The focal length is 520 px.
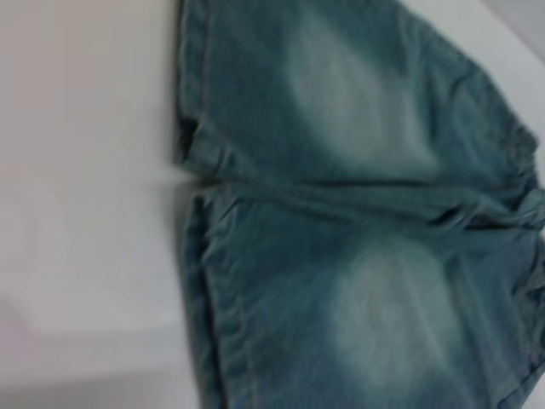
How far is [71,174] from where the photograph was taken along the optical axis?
0.19 m

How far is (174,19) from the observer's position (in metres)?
0.25

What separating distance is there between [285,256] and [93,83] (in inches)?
4.79

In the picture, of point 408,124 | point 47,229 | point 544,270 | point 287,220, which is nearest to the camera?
point 47,229

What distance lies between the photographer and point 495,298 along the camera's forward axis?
454mm

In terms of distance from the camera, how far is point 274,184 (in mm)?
248

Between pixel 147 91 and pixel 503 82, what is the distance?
1.755 feet

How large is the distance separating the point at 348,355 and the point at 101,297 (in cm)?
14.9

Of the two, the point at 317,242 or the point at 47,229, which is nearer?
the point at 47,229

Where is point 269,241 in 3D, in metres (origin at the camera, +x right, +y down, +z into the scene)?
(0.001, 0.017, 0.258)

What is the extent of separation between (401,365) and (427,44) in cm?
28.6

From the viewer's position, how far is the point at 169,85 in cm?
23.7

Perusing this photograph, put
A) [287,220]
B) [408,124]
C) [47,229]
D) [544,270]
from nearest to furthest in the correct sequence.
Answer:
[47,229]
[287,220]
[408,124]
[544,270]

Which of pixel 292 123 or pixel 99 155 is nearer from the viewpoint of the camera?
pixel 99 155

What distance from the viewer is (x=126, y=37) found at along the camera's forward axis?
226 mm

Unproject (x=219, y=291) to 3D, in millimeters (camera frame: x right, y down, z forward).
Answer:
(-21, 37, 225)

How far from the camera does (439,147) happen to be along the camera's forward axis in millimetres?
431

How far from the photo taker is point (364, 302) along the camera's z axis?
0.31 m

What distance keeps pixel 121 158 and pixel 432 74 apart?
1.093ft

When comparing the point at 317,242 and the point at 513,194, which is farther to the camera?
the point at 513,194

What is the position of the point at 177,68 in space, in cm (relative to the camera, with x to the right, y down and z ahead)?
(-4.2, -6.4, 24.2)

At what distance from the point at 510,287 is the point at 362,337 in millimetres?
257

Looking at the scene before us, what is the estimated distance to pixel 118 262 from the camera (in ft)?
0.66
